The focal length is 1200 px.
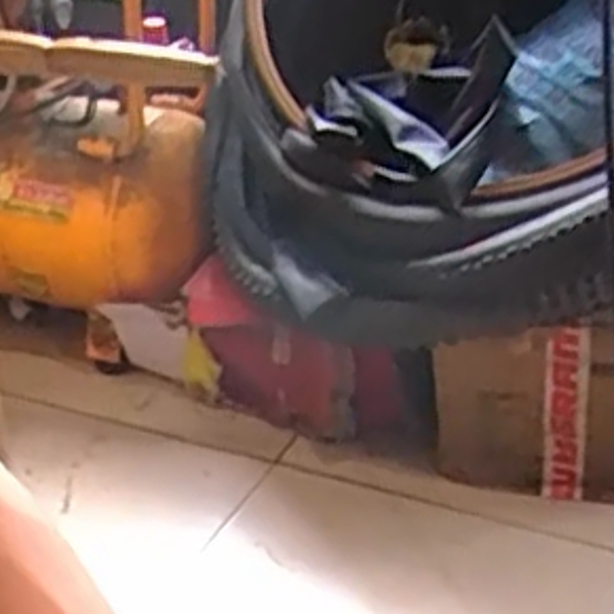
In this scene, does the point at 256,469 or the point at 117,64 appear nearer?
the point at 117,64

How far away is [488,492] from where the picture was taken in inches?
56.43

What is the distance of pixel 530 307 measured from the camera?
4.193 feet

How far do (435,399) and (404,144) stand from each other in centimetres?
30.2

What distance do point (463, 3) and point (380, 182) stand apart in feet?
1.08

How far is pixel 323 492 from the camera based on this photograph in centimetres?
143.8

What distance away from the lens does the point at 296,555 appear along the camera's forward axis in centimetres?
136.0

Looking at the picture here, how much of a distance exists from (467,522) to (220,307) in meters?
0.43

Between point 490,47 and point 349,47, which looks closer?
point 490,47

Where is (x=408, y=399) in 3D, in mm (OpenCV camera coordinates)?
(122, 112, 1435)

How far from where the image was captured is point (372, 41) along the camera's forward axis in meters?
1.60

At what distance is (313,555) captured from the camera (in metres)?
1.36

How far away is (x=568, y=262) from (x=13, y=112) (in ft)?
2.55

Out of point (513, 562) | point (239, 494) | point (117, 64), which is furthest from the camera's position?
point (239, 494)

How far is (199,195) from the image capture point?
156.8 cm

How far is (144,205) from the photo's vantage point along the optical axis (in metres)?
1.53

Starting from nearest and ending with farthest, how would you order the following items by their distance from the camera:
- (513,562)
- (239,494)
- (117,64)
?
1. (117,64)
2. (513,562)
3. (239,494)

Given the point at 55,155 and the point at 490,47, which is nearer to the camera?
the point at 490,47

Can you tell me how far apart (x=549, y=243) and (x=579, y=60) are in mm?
272

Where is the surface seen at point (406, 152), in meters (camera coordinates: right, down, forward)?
(0.111, -0.171, 1.340)

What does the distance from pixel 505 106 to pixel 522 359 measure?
0.975 ft

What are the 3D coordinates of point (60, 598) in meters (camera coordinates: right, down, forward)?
(-0.077, 0.090, 0.368)

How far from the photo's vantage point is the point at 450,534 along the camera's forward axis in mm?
1358
